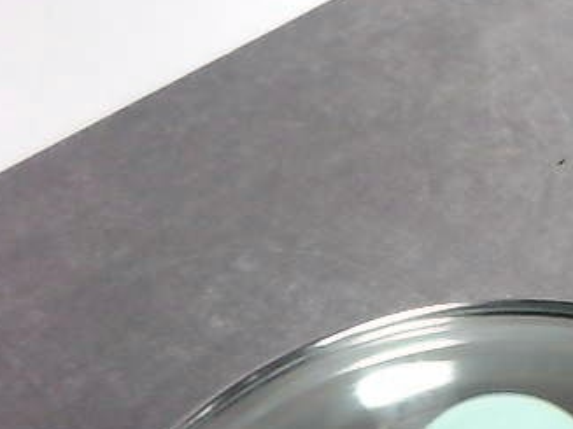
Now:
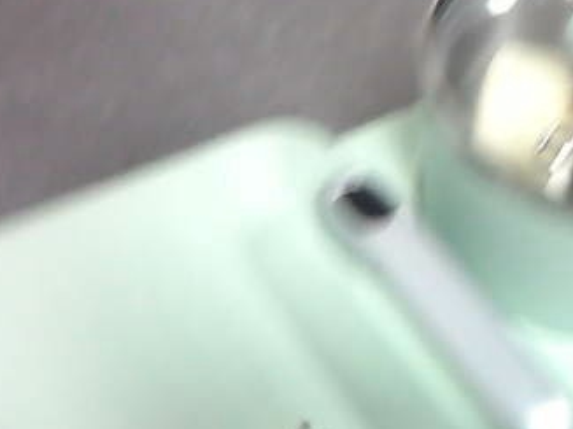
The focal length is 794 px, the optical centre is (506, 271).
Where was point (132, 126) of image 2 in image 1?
out of view
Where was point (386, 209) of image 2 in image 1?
out of view
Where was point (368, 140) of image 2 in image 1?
out of view
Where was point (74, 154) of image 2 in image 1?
out of view
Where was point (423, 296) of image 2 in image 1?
out of view
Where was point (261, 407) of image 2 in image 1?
out of view
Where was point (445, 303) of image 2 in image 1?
out of view
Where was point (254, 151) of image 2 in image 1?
out of view
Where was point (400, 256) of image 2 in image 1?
out of view
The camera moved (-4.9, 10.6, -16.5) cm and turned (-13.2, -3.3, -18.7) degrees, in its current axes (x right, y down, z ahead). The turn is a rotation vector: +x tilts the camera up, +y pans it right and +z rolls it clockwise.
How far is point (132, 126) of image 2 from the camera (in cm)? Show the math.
In image 1: out of view, so can't triangulate
Depth by eye ≈ 44.3 cm
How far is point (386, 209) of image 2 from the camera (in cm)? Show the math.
In image 1: out of view, so can't triangulate
Depth by eye ≈ 27.8 cm
